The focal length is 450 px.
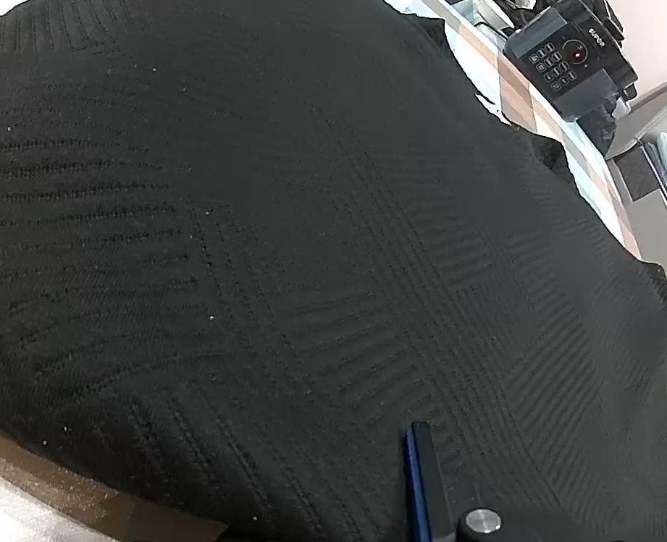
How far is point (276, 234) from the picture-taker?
119 millimetres

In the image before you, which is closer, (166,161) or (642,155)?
(166,161)

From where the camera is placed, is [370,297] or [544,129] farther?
[544,129]

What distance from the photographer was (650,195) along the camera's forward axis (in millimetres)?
890

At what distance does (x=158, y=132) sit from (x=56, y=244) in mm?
44

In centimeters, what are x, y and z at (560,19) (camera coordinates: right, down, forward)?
(46.9, -56.9, 77.2)

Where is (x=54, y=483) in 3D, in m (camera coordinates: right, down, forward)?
(-0.063, 0.044, 0.076)

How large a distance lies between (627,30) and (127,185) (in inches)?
111.46

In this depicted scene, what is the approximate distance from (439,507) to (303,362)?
0.147ft

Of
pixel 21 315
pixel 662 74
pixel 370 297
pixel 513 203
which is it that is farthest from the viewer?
pixel 662 74

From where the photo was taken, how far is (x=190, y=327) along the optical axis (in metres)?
0.09

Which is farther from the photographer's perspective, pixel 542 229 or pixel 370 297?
pixel 542 229

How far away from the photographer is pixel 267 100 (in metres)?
0.14

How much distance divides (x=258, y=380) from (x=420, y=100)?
181 mm

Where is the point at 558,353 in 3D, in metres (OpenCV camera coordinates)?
(0.108, 0.038, 0.192)

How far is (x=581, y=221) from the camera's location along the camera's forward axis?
1.014 feet

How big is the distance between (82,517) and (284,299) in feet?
0.24

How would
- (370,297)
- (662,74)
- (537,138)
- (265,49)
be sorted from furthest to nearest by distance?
(662,74) > (537,138) > (265,49) > (370,297)

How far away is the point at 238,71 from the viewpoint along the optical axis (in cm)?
14.4

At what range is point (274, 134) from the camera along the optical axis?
0.455ft

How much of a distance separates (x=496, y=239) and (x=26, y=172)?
0.19 meters

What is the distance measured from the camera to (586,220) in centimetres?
31.9

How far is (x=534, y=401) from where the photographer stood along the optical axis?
0.537 feet
